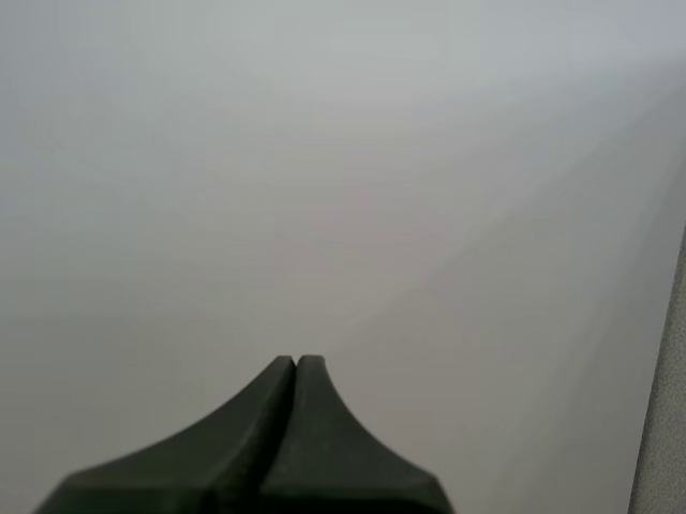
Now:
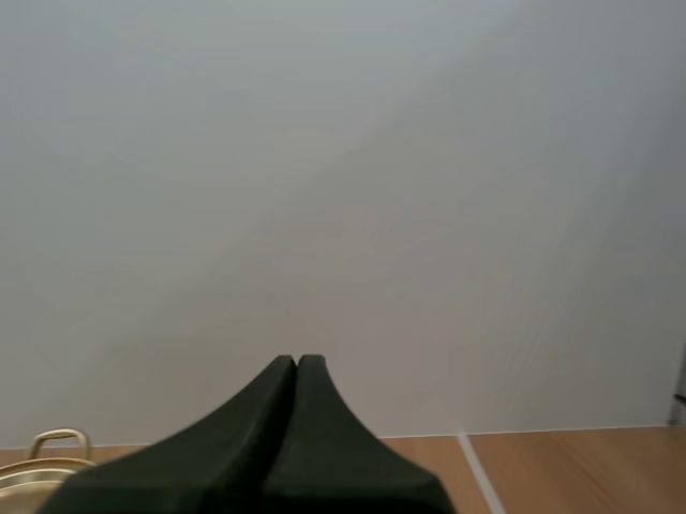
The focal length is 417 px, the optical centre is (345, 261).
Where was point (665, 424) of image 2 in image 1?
out of view
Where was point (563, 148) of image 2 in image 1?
[489, 396]
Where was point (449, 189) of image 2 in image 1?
hidden
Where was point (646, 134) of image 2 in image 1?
[569, 380]
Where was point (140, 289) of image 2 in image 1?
out of view
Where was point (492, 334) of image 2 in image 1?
out of view
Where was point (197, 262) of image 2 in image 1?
out of view
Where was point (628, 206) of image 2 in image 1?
[553, 446]
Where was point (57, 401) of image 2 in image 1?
out of view
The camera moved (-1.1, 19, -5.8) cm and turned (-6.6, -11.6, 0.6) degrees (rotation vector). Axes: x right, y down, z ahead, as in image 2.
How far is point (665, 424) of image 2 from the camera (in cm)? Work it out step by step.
Same point in image 1: out of view, so can't triangulate
Depth by eye ≈ 51.0 cm
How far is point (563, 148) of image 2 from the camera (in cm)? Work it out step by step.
Same point in image 1: (489, 396)
Lens distortion: small
Corrected for the turn = (489, 396) rotated by (6.6, 11.6, -0.6) degrees = (587, 353)
Shift in y = 353 − 148 = 205 px
Pixels from centre = 353 − 261 = 92 px
Depth = (focal length × move down − pixels from centre × move ahead) ÷ shift = (417 × 19 − 92 × (-5.8)) ÷ 205 = (7923 − (-533.6)) ÷ 205 = 8456.6 ÷ 205 = 41.3 cm
